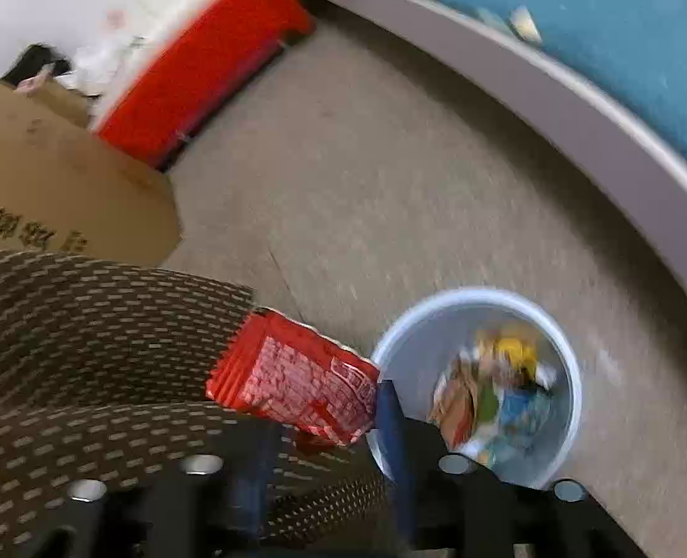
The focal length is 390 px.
The range from the camera to the spot at column 225, row 204 is 1.08 m.
From the look of it, the spot at column 351, row 211 is 0.85 m from the camera.
The distance from the camera to the spot at column 9, row 356 is 0.19 m.
Of the spot at column 82, row 233 and the spot at column 605, row 369, the shallower in depth is the spot at column 605, row 369.
